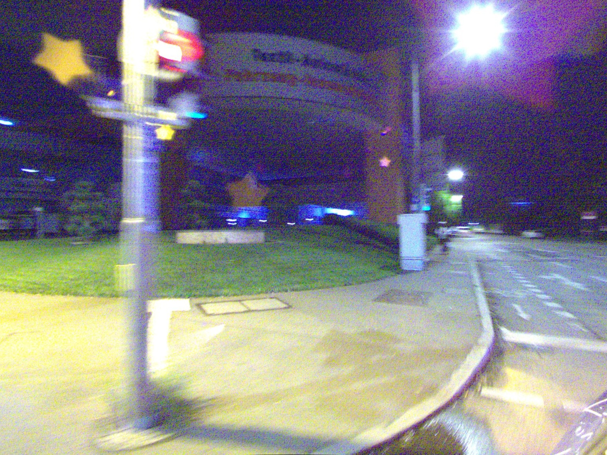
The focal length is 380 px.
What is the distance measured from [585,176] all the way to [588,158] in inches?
102

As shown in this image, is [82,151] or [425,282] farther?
[82,151]

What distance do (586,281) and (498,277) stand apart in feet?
7.28

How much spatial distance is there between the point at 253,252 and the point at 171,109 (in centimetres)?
791

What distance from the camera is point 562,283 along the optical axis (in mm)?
10411

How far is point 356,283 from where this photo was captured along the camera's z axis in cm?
916

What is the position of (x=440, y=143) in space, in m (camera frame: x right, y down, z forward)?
(6.47, -3.81, 17.96)

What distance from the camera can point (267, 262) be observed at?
32.4ft

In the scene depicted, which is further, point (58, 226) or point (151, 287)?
point (58, 226)

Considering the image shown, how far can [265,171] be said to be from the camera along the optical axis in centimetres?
6273

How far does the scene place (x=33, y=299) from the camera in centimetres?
660

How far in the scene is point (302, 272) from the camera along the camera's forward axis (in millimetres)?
9482

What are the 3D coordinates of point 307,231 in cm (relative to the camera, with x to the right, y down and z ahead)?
(22, 18, 2050)

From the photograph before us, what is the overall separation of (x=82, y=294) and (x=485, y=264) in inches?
606

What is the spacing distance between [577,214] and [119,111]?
58.7 metres

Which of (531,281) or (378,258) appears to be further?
(378,258)

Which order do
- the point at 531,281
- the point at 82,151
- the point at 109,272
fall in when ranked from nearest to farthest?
the point at 109,272 < the point at 531,281 < the point at 82,151

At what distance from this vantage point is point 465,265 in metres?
14.5

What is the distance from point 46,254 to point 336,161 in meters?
46.4

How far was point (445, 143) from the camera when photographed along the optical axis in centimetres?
1774

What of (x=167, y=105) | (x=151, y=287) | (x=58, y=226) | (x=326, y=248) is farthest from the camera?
(x=58, y=226)

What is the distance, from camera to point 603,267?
1462cm

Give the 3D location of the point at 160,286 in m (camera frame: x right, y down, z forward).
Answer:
(-2.93, 1.16, 7.68)
